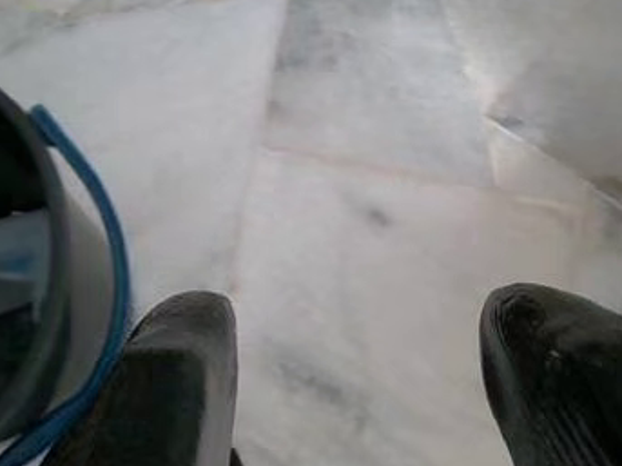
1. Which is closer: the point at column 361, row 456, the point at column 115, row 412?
The point at column 115, row 412
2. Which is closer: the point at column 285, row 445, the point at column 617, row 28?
The point at column 285, row 445
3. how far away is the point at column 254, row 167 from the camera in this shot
0.728 m
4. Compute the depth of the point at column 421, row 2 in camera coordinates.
0.771 m
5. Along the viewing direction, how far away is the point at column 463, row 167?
0.734 m
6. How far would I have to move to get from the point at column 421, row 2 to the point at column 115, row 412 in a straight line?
0.764 m
